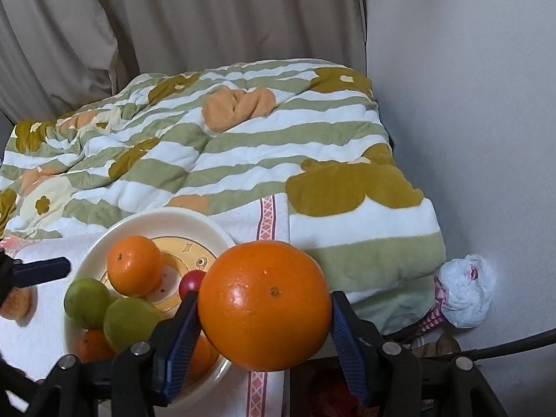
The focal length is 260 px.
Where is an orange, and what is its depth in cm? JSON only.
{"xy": [263, 295], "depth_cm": 9.5}
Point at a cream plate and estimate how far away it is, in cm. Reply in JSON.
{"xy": [190, 241], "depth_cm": 26.2}
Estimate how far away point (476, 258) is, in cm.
43.9
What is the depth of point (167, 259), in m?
0.257
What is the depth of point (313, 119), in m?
0.642
